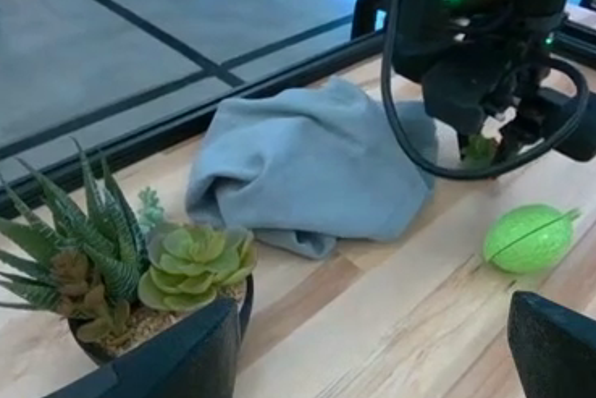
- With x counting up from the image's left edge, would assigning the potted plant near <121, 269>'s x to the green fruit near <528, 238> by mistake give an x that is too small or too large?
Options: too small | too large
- too small
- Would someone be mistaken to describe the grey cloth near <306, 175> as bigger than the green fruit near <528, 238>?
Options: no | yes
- no
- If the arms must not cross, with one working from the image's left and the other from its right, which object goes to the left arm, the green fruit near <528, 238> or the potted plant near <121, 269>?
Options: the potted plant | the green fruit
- the potted plant
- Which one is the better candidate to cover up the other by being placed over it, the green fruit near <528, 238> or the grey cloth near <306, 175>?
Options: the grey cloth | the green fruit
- the grey cloth
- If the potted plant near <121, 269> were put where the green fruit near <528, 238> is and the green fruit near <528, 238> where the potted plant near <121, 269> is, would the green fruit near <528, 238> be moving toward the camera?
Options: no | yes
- yes
